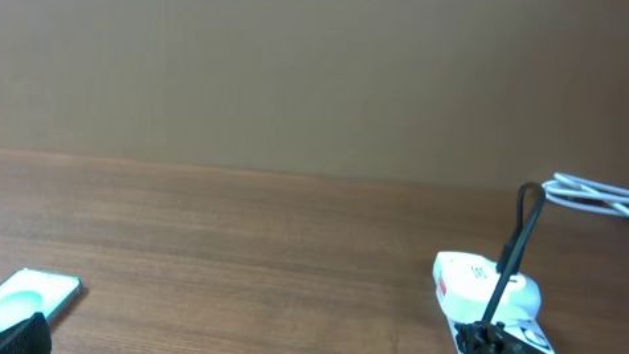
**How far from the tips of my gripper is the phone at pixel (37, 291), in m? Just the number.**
0.343

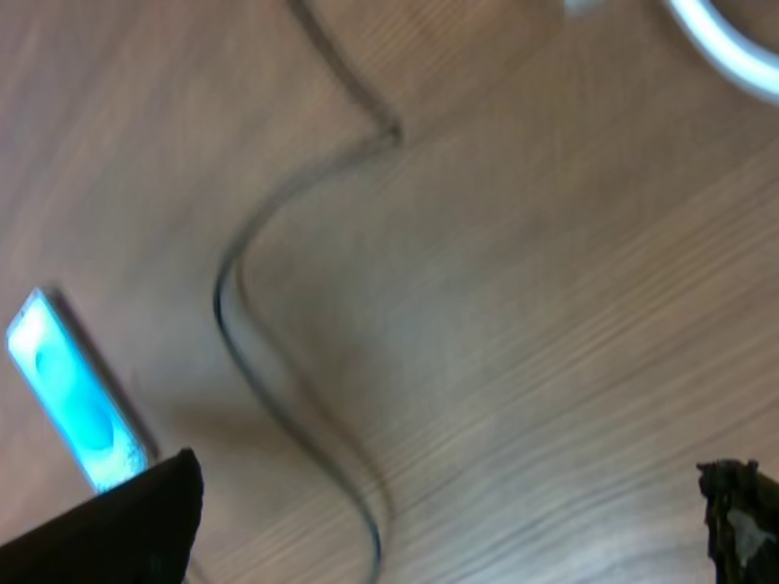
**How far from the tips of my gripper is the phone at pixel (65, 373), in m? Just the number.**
0.391

